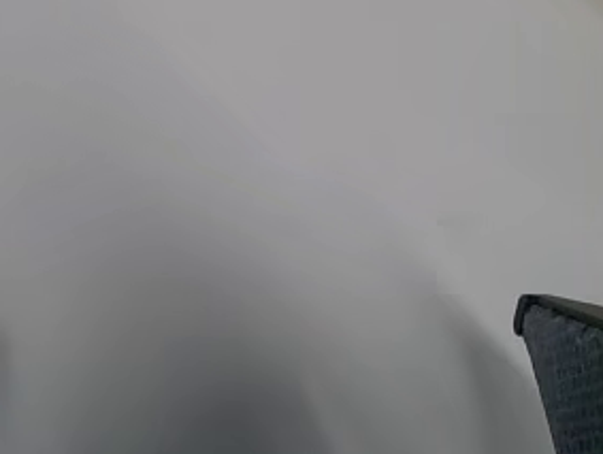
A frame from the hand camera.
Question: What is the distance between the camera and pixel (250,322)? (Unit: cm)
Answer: 13.2 centimetres from the camera.

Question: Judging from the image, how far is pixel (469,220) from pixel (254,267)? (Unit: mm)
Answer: approx 40 millimetres

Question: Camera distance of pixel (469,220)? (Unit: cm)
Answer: Depth: 15.4 centimetres.

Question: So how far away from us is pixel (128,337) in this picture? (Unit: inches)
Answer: Looks like 5.0 inches.

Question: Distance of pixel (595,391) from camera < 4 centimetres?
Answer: Nope

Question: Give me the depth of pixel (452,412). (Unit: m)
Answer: Looks like 0.129 metres.

